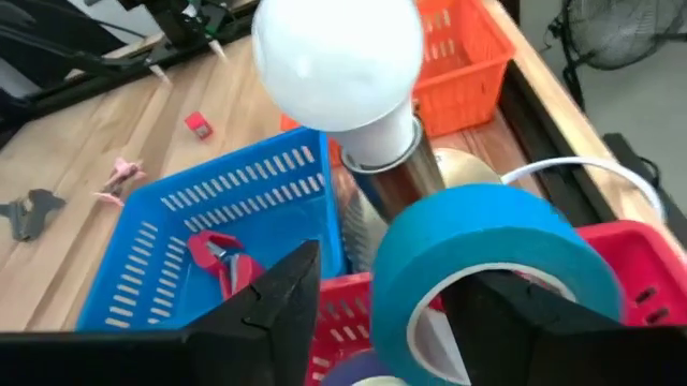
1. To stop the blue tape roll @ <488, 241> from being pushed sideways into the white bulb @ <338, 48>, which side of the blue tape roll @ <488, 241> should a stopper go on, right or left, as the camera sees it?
Left.
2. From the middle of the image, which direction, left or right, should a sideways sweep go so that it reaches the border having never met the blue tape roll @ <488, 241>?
Left.
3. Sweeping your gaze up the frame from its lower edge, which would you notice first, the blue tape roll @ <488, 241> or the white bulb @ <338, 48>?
The blue tape roll.
